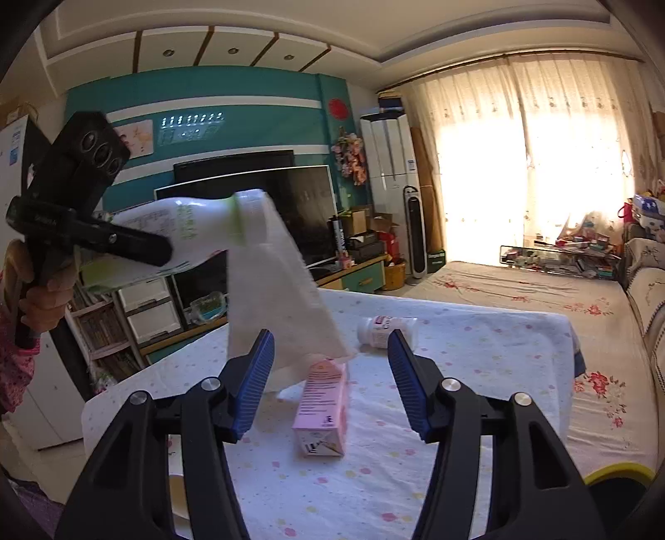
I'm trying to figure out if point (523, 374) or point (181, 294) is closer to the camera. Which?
point (523, 374)
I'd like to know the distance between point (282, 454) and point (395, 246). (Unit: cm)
244
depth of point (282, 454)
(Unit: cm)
21
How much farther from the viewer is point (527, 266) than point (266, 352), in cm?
174
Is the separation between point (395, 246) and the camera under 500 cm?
yes
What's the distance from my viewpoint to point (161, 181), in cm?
148
